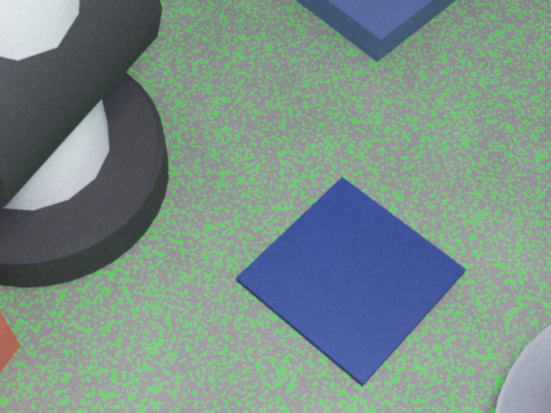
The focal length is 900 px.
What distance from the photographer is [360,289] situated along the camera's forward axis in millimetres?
488

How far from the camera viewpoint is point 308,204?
52.1 cm

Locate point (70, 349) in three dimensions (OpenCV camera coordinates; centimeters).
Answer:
(-10.7, 7.5, 47.3)

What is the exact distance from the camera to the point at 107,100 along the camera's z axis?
51.4cm

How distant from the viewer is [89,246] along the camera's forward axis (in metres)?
0.469

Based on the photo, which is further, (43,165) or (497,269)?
(497,269)

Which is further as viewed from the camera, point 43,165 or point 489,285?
point 489,285

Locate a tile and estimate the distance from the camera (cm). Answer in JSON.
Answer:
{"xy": [351, 279], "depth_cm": 49.1}

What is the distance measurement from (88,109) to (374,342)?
7.41 inches

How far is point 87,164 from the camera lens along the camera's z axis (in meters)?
0.473

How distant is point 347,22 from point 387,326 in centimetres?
20.6

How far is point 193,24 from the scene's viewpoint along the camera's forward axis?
1.942 feet

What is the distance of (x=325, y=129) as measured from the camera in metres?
0.549

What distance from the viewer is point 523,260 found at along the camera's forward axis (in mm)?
504

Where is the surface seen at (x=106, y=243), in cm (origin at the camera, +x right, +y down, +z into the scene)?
(-8.9, 2.0, 47.7)

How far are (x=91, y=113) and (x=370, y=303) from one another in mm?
177
